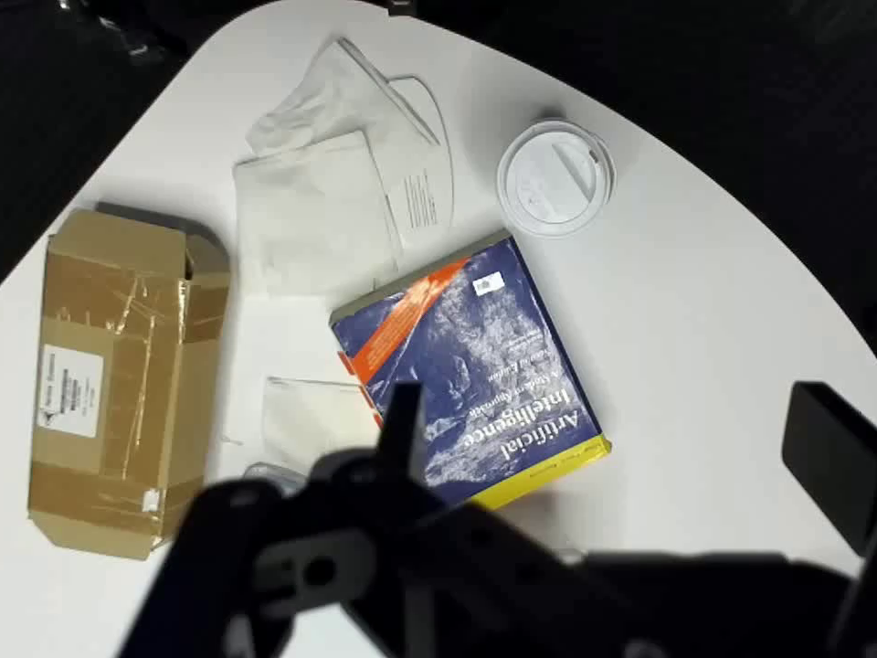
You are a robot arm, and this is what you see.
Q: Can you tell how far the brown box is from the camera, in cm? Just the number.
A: 54.9
